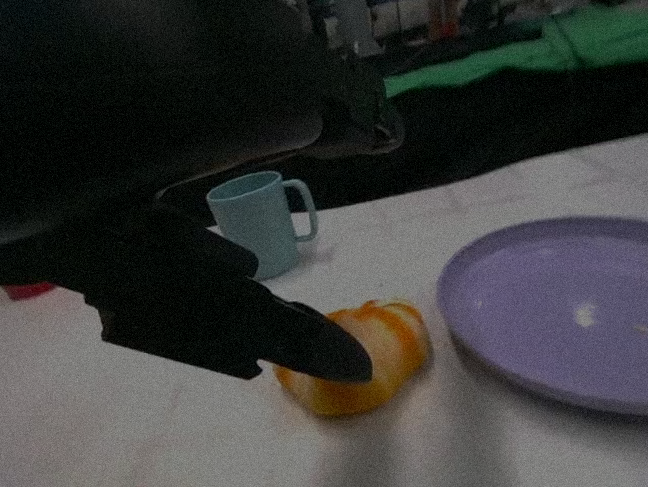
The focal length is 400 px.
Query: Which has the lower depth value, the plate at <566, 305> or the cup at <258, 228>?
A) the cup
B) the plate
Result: B
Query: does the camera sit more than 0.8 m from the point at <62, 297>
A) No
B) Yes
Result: A
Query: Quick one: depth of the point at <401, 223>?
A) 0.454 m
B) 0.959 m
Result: A
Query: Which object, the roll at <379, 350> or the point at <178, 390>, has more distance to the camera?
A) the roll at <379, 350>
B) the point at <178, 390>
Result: B
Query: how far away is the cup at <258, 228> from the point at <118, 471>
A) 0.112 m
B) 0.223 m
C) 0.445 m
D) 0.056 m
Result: B
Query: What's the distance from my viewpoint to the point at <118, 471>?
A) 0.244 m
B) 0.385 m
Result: A
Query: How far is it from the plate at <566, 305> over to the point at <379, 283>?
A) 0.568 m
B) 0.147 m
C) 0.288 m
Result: B
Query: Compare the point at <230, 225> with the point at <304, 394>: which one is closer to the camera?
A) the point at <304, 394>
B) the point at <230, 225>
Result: A
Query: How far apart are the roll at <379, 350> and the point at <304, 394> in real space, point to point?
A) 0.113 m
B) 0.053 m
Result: B
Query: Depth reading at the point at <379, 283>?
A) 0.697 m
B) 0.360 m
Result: B
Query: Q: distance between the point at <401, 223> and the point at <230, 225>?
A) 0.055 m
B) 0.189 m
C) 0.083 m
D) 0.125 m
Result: B
